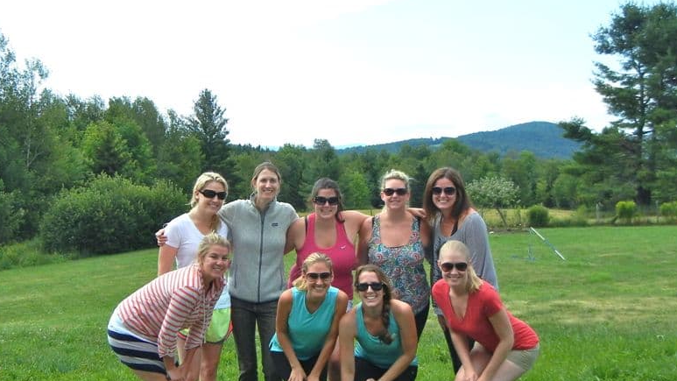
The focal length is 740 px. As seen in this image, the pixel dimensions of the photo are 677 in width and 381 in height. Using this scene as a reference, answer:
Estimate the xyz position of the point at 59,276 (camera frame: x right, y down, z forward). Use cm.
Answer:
(-1025, 316, 2648)

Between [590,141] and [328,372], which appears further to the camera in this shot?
[590,141]

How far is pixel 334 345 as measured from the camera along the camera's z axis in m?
5.35

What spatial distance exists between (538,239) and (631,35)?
2399cm

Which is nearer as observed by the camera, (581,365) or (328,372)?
(328,372)

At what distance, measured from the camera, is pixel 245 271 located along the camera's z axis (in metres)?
5.50

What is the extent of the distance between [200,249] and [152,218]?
1522 inches

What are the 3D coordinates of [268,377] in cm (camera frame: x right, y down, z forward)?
(-53, 142, 556)

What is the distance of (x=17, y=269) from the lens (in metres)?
32.3

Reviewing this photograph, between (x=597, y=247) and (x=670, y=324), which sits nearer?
(x=670, y=324)

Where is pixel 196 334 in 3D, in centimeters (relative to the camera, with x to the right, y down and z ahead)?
(-99, 100, 507)

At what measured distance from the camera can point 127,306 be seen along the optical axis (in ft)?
15.9

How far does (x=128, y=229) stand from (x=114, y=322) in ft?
120

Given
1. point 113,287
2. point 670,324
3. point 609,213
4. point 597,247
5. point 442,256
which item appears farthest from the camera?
point 609,213

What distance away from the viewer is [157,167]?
70.8 m

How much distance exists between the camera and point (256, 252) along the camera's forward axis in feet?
18.0

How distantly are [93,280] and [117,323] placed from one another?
2011 cm

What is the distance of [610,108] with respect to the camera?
5160 centimetres

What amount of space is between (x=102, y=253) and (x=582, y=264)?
2629 centimetres

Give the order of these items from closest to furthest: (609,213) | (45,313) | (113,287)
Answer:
(45,313)
(113,287)
(609,213)

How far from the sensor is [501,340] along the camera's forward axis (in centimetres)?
508

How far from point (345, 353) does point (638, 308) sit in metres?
9.21

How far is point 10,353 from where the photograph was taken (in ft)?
30.2
